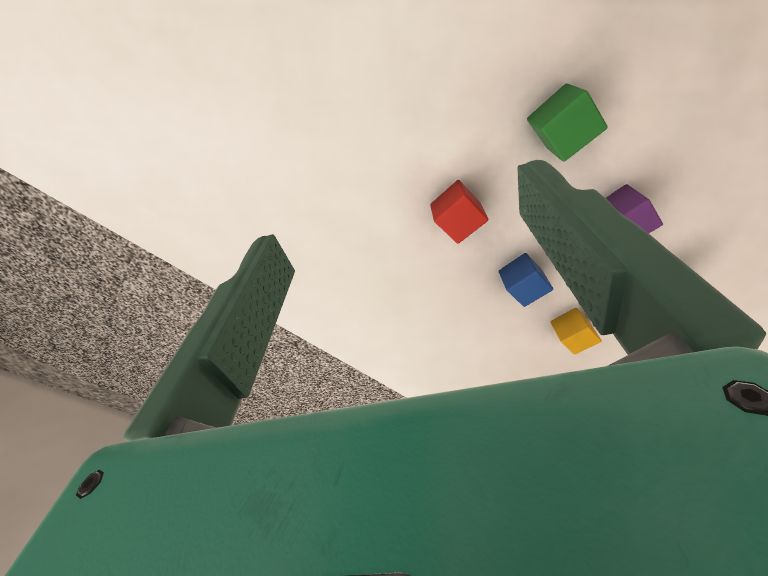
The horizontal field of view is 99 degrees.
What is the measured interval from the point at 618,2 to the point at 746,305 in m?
0.377

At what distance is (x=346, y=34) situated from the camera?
226 millimetres

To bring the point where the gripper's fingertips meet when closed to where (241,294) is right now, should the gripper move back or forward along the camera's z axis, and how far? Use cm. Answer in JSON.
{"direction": "back", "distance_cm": 2.9}

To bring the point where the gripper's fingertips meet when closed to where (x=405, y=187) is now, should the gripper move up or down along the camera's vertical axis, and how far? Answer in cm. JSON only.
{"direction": "up", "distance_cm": 6.2}

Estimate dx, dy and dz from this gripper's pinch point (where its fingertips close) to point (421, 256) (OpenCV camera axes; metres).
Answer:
(0.035, -0.005, 0.198)

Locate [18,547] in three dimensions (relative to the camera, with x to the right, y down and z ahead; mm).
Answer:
(-1653, 1174, 1486)

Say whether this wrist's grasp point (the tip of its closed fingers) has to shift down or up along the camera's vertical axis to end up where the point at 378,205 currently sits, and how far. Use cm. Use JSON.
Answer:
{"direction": "up", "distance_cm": 4.9}

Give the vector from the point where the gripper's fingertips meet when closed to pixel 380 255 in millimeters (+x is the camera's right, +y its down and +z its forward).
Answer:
(-8, -6, 198)

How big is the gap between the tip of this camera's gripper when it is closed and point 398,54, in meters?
0.164

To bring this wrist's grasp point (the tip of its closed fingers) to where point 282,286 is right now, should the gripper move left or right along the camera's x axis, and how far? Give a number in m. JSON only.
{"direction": "left", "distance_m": 0.049}

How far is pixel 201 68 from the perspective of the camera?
23.9cm

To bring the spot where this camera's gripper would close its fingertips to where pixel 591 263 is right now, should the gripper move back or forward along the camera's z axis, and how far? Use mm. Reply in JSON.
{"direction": "back", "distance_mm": 62}

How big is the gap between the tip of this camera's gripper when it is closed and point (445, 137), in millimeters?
163

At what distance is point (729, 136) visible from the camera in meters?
0.265

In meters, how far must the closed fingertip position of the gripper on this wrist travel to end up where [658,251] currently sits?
0.093

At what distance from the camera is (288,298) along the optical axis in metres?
0.381

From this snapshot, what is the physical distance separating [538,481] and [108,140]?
14.50 inches

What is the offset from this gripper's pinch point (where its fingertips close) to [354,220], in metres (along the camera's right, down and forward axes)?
(-0.033, -0.037, 0.173)

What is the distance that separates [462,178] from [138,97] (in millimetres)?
264

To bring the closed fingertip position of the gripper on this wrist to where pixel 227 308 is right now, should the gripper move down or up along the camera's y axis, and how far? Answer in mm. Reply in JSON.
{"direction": "down", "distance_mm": 35}
